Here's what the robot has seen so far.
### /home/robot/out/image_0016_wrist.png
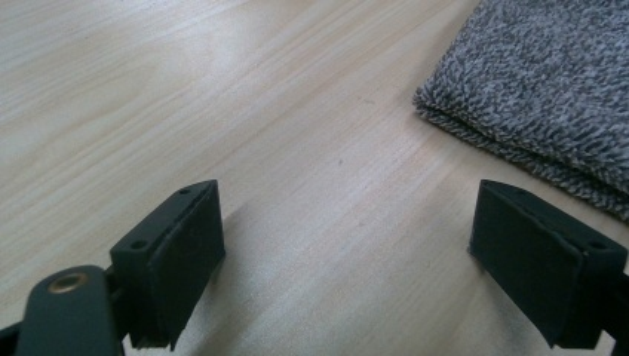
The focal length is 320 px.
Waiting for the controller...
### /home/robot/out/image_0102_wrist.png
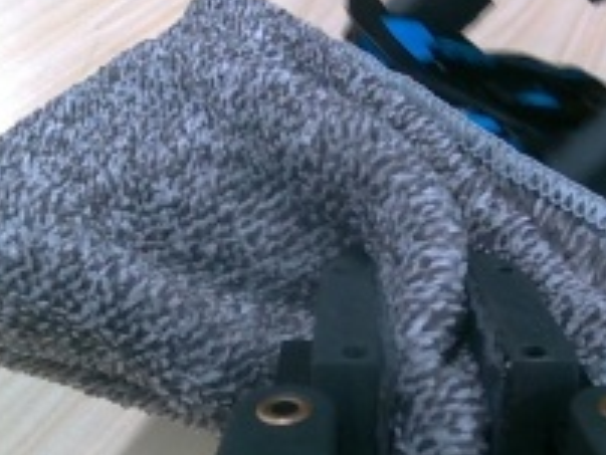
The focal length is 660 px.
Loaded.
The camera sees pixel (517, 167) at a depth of 12.1 cm.
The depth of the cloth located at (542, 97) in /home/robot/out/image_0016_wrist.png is 10.6 cm.
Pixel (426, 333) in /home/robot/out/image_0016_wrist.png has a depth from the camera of 9.3 cm.
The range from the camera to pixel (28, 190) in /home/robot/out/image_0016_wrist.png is 11.5 cm.
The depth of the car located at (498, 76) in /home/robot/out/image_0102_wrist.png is 16.3 cm.
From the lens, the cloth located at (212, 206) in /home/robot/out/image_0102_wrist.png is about 12.1 cm away.
